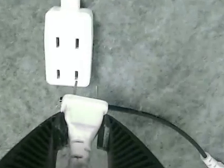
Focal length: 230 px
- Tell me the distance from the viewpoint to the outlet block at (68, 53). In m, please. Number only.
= 0.146
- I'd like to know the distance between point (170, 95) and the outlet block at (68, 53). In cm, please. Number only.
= 8.9
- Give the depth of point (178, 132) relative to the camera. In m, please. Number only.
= 0.197
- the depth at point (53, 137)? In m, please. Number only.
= 0.110
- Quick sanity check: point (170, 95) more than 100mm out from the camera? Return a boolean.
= true
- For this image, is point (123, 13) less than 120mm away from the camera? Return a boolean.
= false
